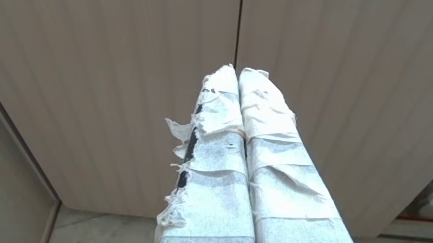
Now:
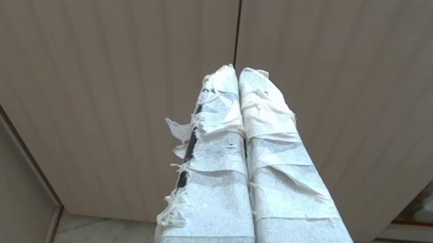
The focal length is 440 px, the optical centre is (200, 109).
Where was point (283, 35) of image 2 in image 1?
[287, 16]
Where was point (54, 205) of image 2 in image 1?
[51, 200]
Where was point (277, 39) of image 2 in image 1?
[281, 22]
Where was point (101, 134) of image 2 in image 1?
[99, 124]
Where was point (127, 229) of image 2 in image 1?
[126, 224]
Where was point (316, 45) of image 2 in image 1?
[321, 28]
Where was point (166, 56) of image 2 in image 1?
[166, 40]
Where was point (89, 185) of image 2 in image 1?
[87, 179]
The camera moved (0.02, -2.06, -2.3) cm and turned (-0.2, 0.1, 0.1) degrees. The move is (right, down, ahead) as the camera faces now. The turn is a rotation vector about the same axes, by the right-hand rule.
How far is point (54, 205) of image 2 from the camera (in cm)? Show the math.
In image 1: (51, 200)
Lens distortion: small
Without the rotation = (51, 200) rotated by (0.2, -0.1, -0.1) degrees = (50, 199)
Parallax in y = 199 - 205 = -6 px, too small to triangulate
Depth: about 121.9 cm
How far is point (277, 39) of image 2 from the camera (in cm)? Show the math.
In image 1: (281, 22)
Lens distortion: small
Without the rotation = (281, 22) rotated by (0.2, -0.1, -0.1) degrees = (280, 20)
Parallax in y = 20 - 39 = -19 px
Pixels from centre = 20 - 109 = -89 px
Depth = (focal length * move down - pixels from centre * move ahead) / parallax = (440 * (-2.06) - (-89) * (-2.3)) / (-19) = (-906.4 - 204.7) / (-19) = -1111.1 / (-19) = 58.5 cm
